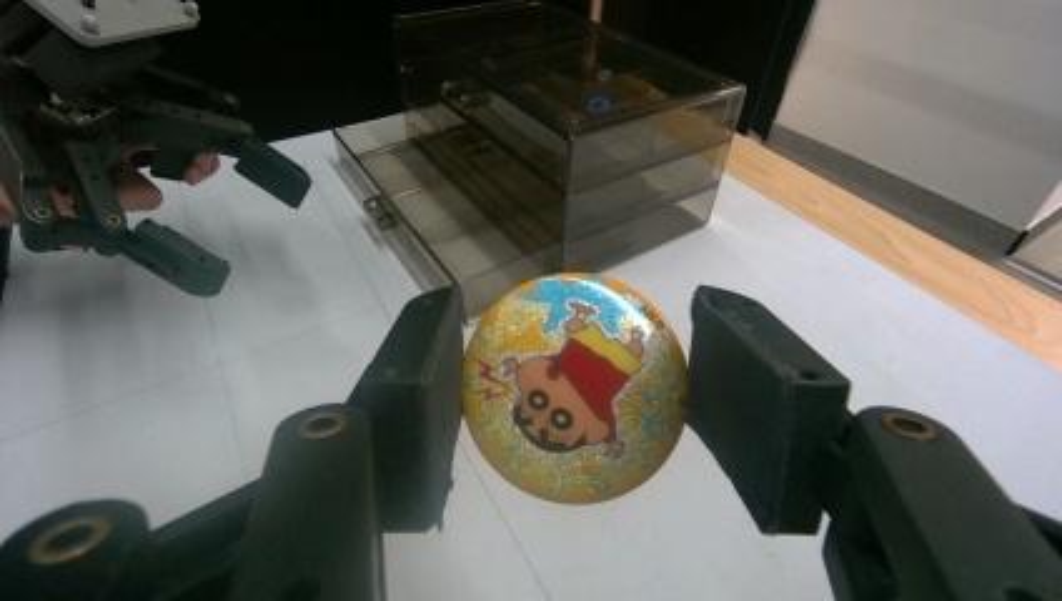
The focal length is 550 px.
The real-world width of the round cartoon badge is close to 35 mm.
